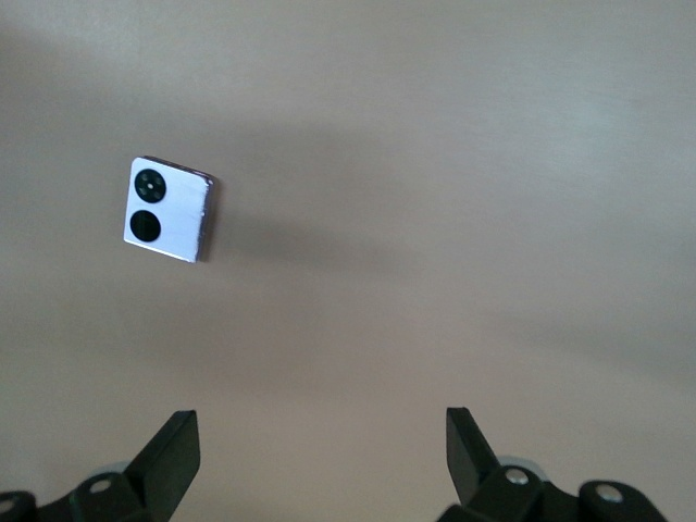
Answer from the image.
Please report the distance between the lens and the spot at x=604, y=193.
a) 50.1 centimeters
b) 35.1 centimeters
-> b)
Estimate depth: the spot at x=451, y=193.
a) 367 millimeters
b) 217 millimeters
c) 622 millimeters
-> a)
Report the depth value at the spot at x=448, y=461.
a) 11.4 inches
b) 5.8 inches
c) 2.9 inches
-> b)
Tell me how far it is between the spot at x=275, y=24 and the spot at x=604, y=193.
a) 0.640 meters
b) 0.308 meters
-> b)
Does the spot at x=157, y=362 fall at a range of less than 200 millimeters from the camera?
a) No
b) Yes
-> a)
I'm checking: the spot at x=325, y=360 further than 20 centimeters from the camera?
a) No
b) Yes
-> b)
